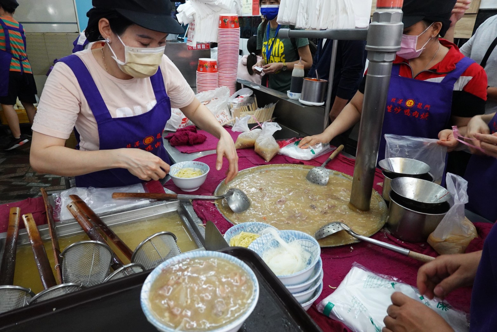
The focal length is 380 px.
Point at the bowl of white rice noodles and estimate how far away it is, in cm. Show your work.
Position in the image: (288, 254)
Edge pixels: (256, 239), (314, 267)
Size in the image = sqrt((314 - 256)**2 + (267 - 239)**2) = 64 px
Real size ~ 12.3 cm
Depth = focal length * real size / size in the image = 380 * 12.3 / 64 = 73.0 cm
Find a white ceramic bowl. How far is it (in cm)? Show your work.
Position in the image: (289, 237)
Edge pixels: (259, 237), (315, 265)
Size in the image = sqrt((315 - 259)**2 + (265 - 237)**2) = 63 px
Real size ~ 12.1 cm
Depth = focal length * real size / size in the image = 380 * 12.1 / 63 = 73.0 cm
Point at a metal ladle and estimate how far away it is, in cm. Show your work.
Position in the image: (229, 195)
Edge pixels: (112, 193), (249, 201)
Size in the image = sqrt((249 - 112)**2 + (201 - 193)**2) = 137 px
Real size ~ 38.8 cm
Depth = focal length * real size / size in the image = 380 * 38.8 / 137 = 107.6 cm
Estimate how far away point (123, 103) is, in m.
1.101
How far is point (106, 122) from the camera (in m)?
1.075
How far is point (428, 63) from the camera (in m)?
1.251
